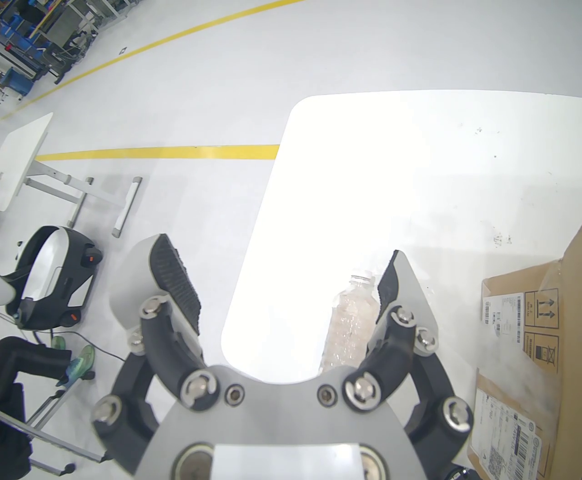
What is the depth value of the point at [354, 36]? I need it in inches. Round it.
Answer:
53 inches
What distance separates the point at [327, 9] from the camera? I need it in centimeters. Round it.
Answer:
153 centimeters
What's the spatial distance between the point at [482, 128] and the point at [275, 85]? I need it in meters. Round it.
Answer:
1.43 meters
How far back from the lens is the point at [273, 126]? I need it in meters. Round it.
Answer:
1.31 meters
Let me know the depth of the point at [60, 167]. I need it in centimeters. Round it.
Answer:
216 centimeters
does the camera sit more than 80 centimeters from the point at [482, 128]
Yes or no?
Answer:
no
